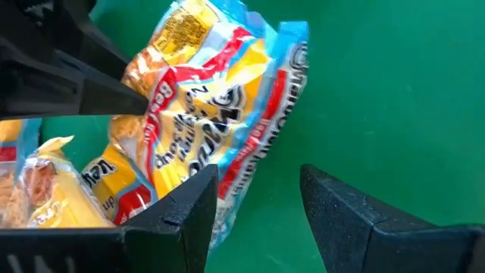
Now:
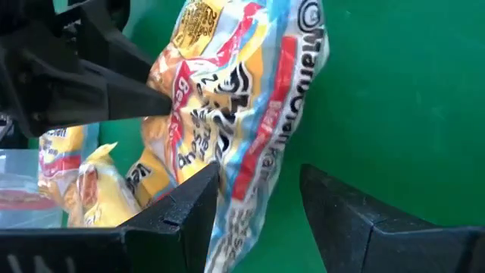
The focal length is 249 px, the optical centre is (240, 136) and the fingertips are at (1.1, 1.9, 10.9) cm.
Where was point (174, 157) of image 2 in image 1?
[149, 156]
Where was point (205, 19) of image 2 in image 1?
[193, 31]
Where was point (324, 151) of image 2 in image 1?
[290, 158]
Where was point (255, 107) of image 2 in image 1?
[246, 122]
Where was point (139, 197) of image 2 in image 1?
[98, 194]
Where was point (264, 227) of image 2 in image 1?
[235, 223]
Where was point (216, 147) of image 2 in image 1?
[200, 151]
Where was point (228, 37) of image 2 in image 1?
[216, 53]
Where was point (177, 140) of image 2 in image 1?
[154, 141]
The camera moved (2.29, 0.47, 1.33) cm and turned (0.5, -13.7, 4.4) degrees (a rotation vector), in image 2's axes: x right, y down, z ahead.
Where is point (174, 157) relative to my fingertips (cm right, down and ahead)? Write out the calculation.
In image 1: (149, 156)
Lens distortion: small
Corrected for the turn = (149, 156) rotated by (-0.5, 13.7, -4.4) degrees = (214, 161)
Parallax in x = 214 - 174 = 40 px
Pixels from centre = 214 - 240 = -26 px
Depth = (focal length × move right - pixels from centre × move ahead) / parallax = (249 × 2.29 - (-26) × 1.33) / 40 = (570.21 - (-34.58)) / 40 = 604.79 / 40 = 15.1 cm
Right of the camera = (x - centre x) × depth / focal length = (174 - 240) × 15.1 / 249 = -4.0 cm
Down from the camera = (y - centre y) × depth / focal length = (157 - 136) × 15.1 / 249 = 1.3 cm
Offset = (right, down, depth) - fingertips = (-4.0, 1.3, 15.1) - (1.1, 1.9, 10.9) = (-5.1, -0.6, 4.2) cm
If I closed now, would that point be between the fingertips? no
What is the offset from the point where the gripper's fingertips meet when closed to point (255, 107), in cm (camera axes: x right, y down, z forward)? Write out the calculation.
In image 1: (246, 122)
Lens distortion: small
Corrected for the turn = (246, 122) rotated by (-0.5, 13.7, -4.4) degrees = (306, 121)
Parallax in x = 306 - 255 = 51 px
Pixels from centre = 306 - 240 = 66 px
Depth = (focal length × move right - pixels from centre × move ahead) / parallax = (249 × 2.29 - 66 × 1.33) / 51 = (570.21 - 87.78) / 51 = 482.43 / 51 = 9.5 cm
Right of the camera = (x - centre x) × depth / focal length = (255 - 240) × 9.5 / 249 = 0.6 cm
Down from the camera = (y - centre y) × depth / focal length = (107 - 136) × 9.5 / 249 = -1.1 cm
Offset = (right, down, depth) - fingertips = (0.6, -1.1, 9.5) - (1.1, 1.9, 10.9) = (-0.5, -3.0, -1.4) cm
If I closed now, would that point be between the fingertips? no
